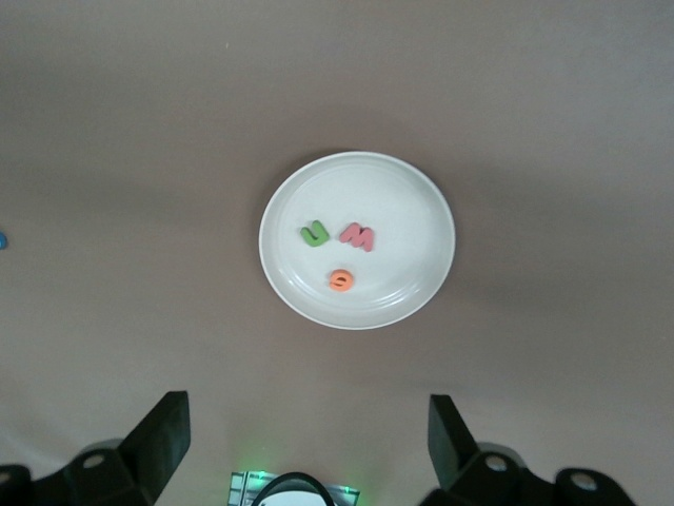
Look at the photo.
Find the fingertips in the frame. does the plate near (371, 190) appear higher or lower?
The plate near (371, 190) is higher in the frame.
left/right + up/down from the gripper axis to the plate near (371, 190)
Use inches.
You'd move 1.8 inches to the right and 3.7 inches up.
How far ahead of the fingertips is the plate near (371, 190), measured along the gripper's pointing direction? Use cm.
25.8 centimetres.
